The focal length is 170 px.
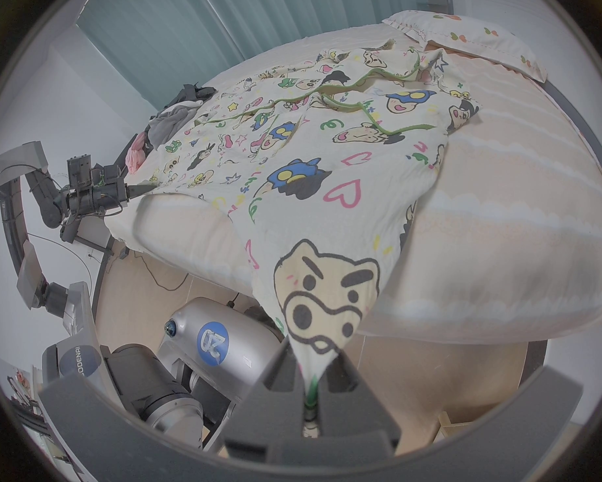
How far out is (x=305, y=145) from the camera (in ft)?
0.465

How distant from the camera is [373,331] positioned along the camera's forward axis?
120 mm

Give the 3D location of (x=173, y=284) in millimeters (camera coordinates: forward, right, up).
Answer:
(804, -715, -247)

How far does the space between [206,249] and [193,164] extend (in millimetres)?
189

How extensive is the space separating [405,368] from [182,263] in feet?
1.882

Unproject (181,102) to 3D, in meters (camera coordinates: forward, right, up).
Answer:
(0.470, -0.482, 0.553)

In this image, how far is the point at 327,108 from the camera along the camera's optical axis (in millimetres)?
163

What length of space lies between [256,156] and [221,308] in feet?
1.137

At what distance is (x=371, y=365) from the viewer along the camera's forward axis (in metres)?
0.388

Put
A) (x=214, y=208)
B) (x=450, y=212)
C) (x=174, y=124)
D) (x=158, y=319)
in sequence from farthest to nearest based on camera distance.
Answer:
(x=158, y=319), (x=174, y=124), (x=214, y=208), (x=450, y=212)

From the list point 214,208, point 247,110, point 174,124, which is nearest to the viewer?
point 214,208

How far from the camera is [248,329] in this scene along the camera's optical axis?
12.76 inches

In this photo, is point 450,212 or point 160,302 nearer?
point 450,212

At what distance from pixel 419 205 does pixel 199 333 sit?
456 millimetres

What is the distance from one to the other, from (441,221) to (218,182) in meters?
0.232

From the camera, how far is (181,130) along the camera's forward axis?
0.450 meters

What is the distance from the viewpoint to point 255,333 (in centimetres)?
31.9

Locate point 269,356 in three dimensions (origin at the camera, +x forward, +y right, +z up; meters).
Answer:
(0.292, -0.063, -0.225)

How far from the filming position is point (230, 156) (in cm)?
21.5

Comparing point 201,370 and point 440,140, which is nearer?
point 440,140

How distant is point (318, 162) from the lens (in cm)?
12.4

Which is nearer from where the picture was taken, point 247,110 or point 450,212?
point 450,212

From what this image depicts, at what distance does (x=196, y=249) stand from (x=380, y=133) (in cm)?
23.0
